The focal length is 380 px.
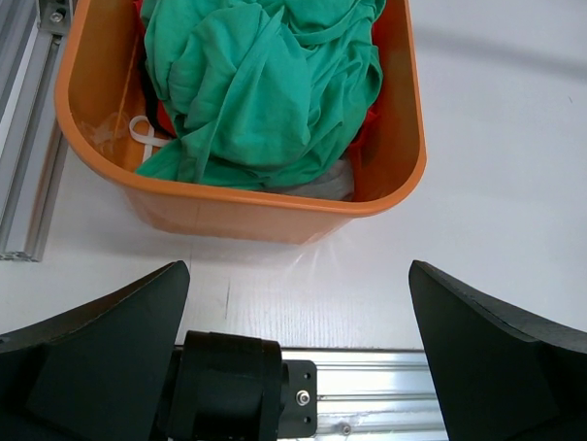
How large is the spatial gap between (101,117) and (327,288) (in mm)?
278

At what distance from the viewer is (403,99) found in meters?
0.34

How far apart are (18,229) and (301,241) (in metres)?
0.26

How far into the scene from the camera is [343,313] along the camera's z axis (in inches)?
16.58

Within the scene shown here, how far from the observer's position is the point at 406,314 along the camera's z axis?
1.436 ft

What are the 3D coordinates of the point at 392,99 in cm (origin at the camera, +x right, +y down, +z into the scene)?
(9.4, -11.5, 36.0)

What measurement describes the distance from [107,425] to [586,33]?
956 millimetres

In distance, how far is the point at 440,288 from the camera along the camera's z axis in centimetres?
11.5

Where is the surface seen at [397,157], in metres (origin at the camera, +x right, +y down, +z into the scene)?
(0.093, -0.056, 0.339)

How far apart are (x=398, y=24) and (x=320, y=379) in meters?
0.36

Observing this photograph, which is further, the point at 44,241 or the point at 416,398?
the point at 416,398

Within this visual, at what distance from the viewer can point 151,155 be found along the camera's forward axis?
40.6 cm

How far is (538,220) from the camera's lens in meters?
0.53

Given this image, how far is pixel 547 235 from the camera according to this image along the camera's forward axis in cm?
52.7

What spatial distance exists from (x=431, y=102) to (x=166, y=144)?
1.269 feet

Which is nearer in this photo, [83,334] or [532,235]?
[83,334]

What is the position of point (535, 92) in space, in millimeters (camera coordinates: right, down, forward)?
(402, -212, 619)

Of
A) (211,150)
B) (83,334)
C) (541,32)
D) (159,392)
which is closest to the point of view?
(83,334)

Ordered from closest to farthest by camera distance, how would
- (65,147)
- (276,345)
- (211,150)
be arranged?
(276,345) → (211,150) → (65,147)

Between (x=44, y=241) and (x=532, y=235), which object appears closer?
(x=44, y=241)

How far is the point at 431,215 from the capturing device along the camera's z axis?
49.1cm

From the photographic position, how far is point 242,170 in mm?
363

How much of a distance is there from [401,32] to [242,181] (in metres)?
0.21
